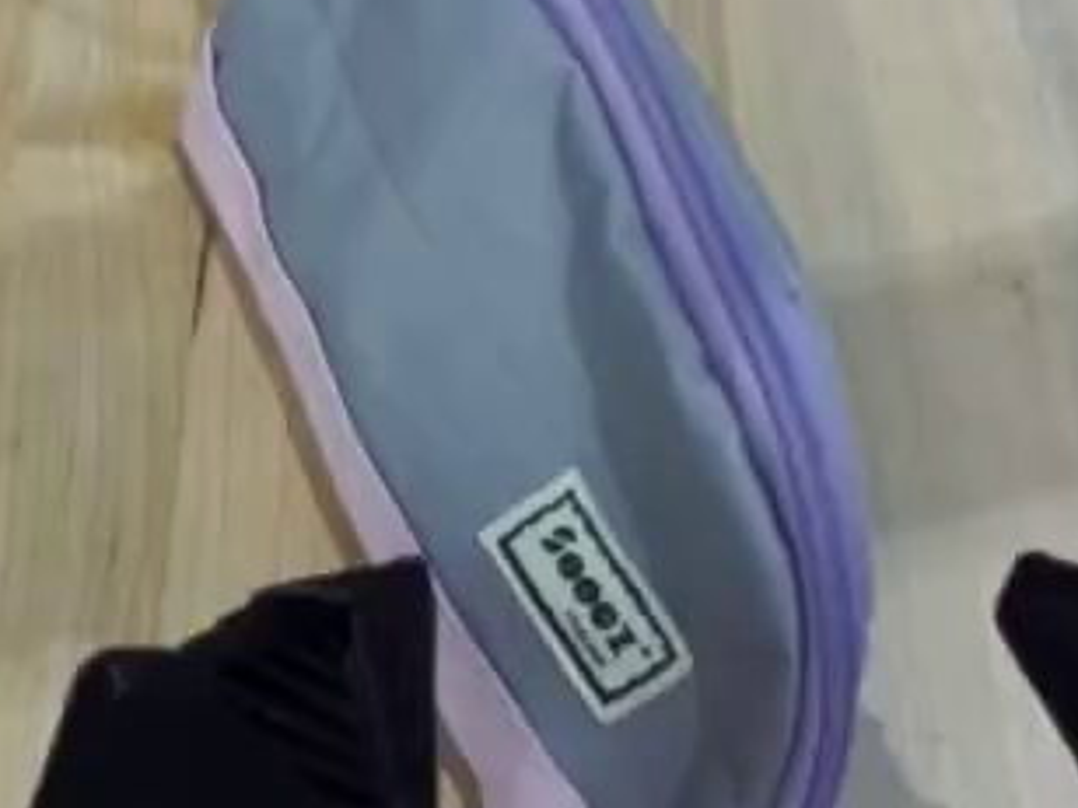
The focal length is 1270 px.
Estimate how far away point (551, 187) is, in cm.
20.1
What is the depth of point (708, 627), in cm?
19.2
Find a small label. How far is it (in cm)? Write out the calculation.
Pixel: (586, 592)
Endpoints: (526, 501), (652, 699)
Span in the image = √((652 - 526)² + (699 - 501)²) = 235 px
Actual span ≈ 3.7 cm
Distance from the camera = focal length × actual span / span in the image = 1270 × 3.7 / 235 = 20.0 cm
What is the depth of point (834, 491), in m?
0.180
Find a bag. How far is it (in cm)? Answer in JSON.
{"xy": [498, 222], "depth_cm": 20.8}
